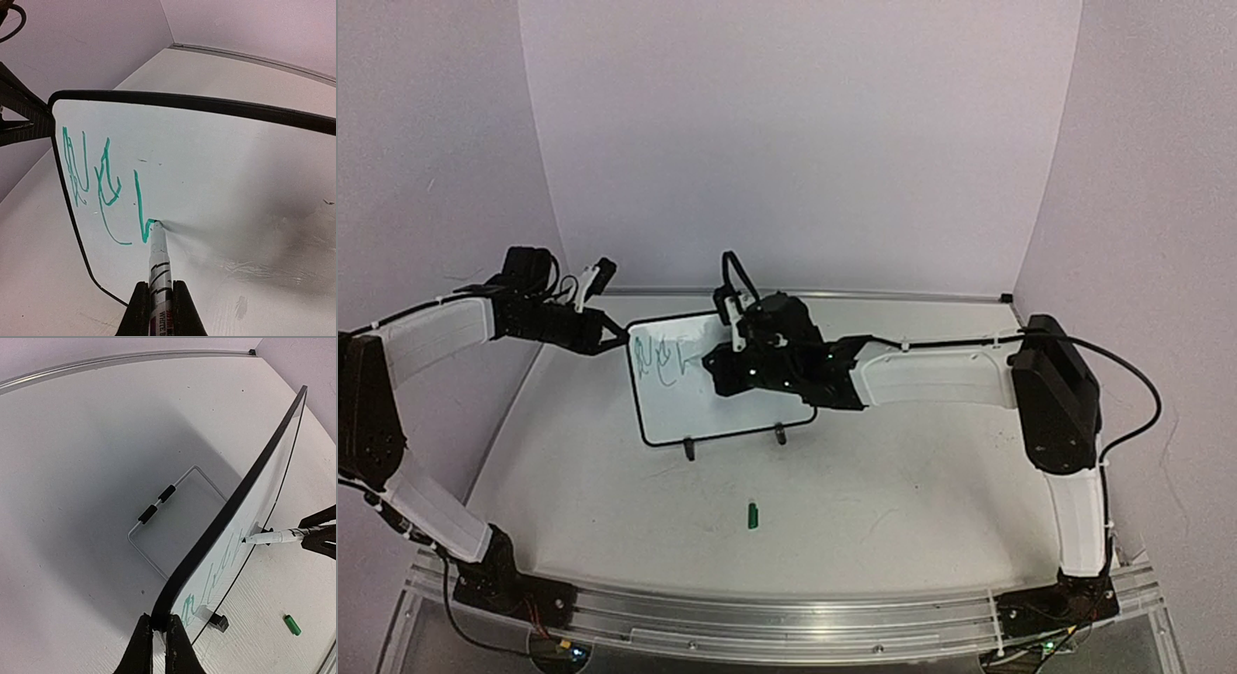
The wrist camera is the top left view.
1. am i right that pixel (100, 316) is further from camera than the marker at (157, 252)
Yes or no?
yes
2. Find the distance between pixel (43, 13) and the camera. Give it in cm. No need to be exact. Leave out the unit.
35
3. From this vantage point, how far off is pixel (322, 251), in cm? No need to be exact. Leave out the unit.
9
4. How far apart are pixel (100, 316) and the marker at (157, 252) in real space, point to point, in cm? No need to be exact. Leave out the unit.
20
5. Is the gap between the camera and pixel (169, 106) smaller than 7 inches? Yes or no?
yes
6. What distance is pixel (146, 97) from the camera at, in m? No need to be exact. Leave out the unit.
0.11
